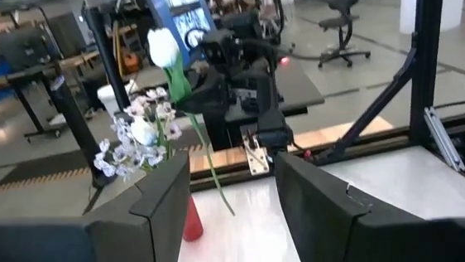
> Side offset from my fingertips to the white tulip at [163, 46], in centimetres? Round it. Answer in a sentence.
The left/right gap between the gripper fingers and the white tulip at [163, 46] measures 7 centimetres left.
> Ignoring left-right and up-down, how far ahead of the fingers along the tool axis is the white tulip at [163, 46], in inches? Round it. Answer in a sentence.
Depth-wise, along the approach, the white tulip at [163, 46] lies in front of the fingers by 10 inches.
